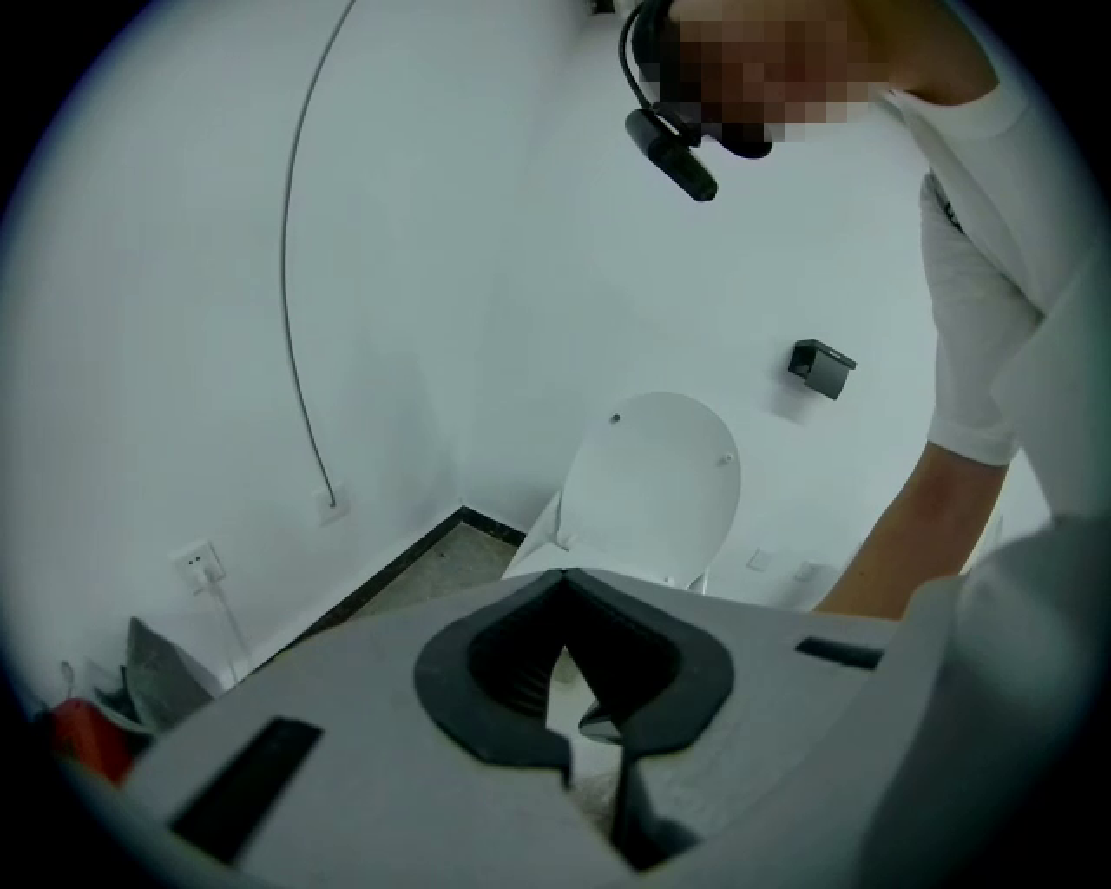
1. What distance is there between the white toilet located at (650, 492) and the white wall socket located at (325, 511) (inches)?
Measured point to point, the white toilet located at (650, 492) and the white wall socket located at (325, 511) are 31 inches apart.
